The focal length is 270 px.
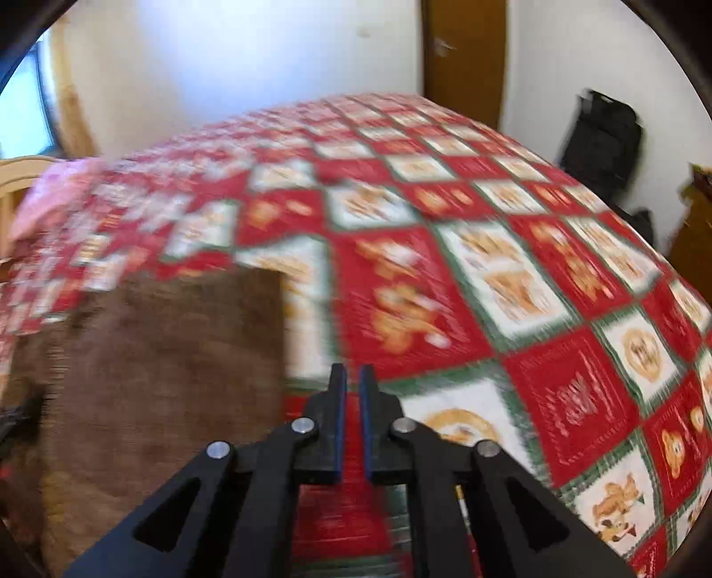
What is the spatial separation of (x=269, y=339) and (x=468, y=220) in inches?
9.06

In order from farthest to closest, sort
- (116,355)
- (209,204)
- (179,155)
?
(179,155), (209,204), (116,355)

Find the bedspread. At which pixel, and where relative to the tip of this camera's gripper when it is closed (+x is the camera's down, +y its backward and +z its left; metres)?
(490,267), offset (-0.068, -0.085, -0.122)

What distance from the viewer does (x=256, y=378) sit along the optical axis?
5.89 inches

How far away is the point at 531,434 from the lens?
0.405ft

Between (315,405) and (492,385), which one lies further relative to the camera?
(492,385)

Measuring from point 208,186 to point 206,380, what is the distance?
0.340 meters

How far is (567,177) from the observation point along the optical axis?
355mm

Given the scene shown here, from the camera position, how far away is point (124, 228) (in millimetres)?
350

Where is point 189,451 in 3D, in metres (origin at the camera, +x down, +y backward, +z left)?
(0.085, -0.120, 0.091)

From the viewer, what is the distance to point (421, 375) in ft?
0.528

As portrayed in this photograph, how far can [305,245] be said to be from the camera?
0.815 ft

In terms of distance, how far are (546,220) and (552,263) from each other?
8.9cm

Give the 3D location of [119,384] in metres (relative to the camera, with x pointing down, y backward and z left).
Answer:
(0.062, -0.147, 0.174)

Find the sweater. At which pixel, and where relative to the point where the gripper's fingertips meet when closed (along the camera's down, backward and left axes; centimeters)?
[156,378], offset (1.6, -2.2, 13.5)

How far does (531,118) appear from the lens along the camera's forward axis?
1.561 m

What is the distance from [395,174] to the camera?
1.095 feet

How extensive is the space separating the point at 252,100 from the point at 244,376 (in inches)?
83.55

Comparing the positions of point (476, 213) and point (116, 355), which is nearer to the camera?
point (116, 355)
